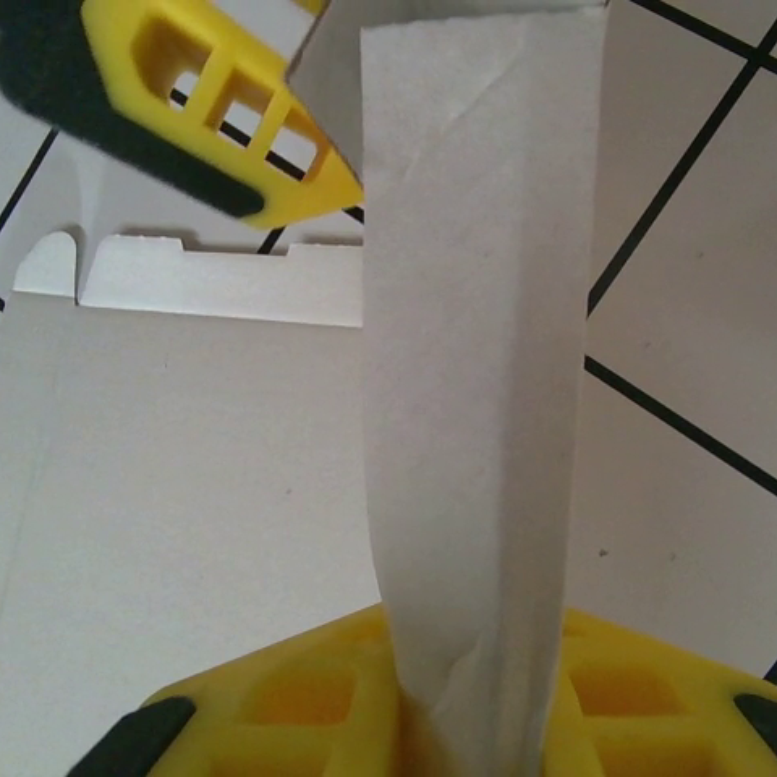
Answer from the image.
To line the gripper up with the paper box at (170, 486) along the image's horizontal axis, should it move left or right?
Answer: Left
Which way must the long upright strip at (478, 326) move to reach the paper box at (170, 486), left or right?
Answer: Left
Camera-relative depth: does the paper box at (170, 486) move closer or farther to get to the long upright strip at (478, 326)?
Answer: Closer
